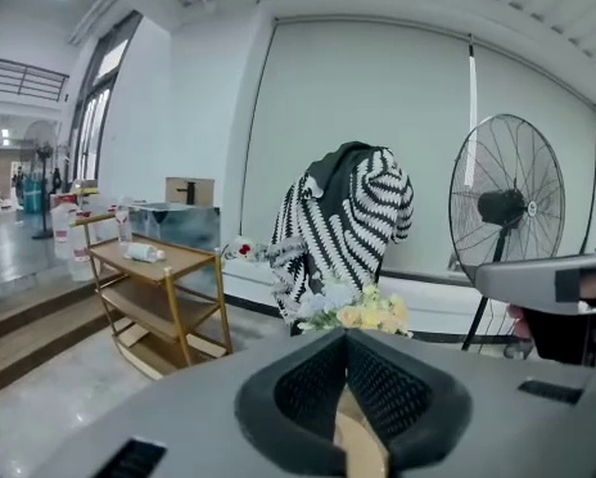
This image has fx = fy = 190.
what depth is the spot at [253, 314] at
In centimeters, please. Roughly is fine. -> The spot at [253, 314] sits about 149 centimeters away.
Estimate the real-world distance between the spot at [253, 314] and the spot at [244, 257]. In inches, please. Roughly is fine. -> Around 18 inches.
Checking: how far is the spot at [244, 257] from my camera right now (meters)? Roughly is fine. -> Around 1.52 meters.
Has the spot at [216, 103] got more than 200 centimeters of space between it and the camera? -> No.
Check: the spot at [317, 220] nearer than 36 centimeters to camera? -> No.
